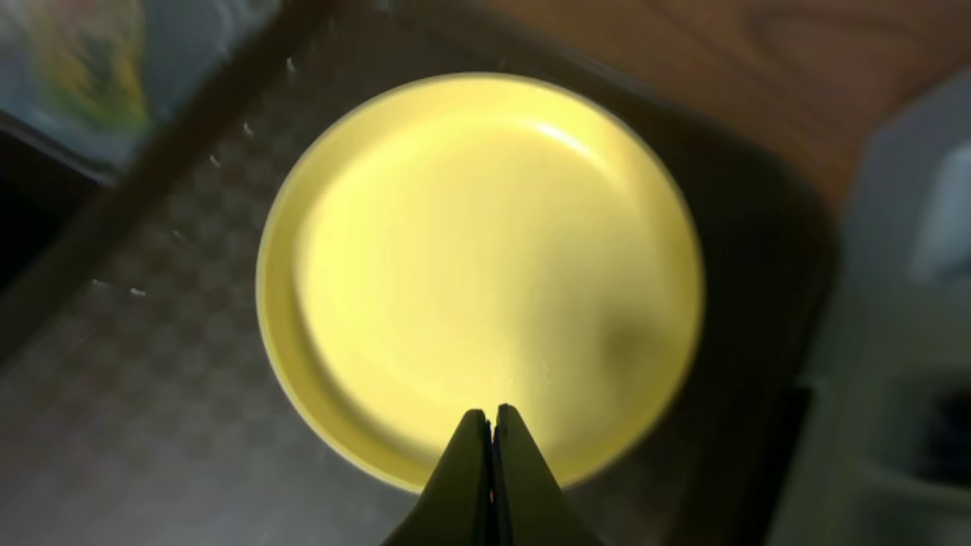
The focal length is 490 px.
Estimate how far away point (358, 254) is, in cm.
22.4
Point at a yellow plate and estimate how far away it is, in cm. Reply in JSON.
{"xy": [480, 273], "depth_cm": 22.5}
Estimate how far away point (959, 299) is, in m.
0.16
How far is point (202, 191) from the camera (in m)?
0.24
